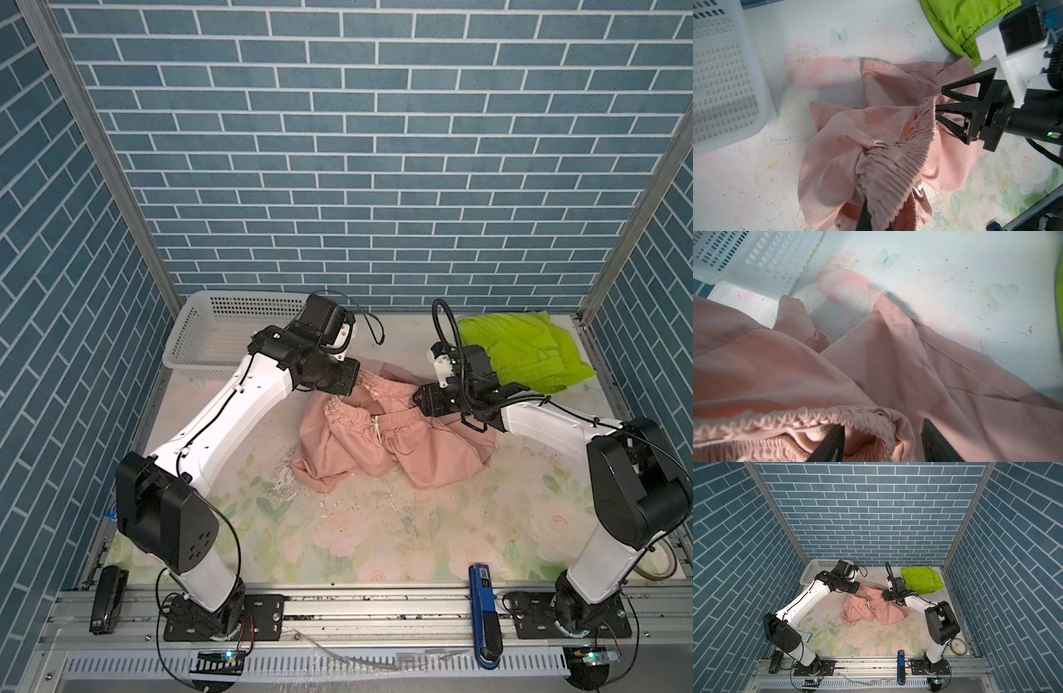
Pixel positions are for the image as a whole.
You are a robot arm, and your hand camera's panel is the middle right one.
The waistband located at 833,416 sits 33 mm from the gripper's fingertips.
